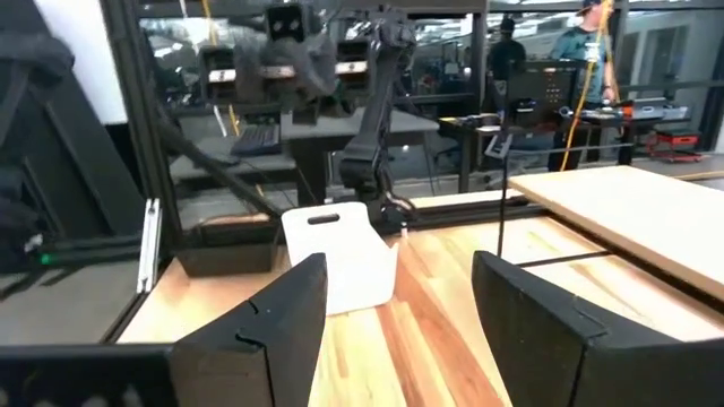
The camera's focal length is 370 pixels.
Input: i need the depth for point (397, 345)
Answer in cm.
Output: I'd say 41.8 cm.
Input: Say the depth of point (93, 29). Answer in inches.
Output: Depth: 104.5 in.
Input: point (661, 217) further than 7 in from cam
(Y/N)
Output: Y
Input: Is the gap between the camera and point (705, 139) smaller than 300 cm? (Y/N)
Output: N
